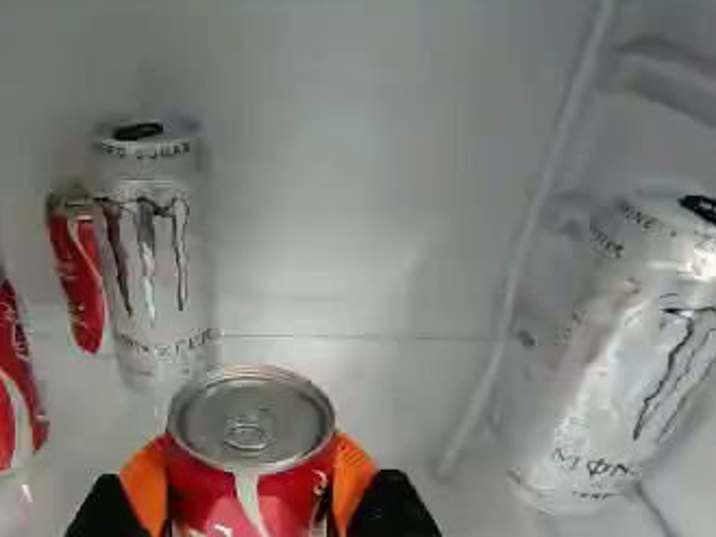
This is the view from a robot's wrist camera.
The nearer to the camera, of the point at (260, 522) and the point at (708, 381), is the point at (260, 522).
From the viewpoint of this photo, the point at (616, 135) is 0.330 metres away.
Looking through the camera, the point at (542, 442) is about 0.253 metres away.
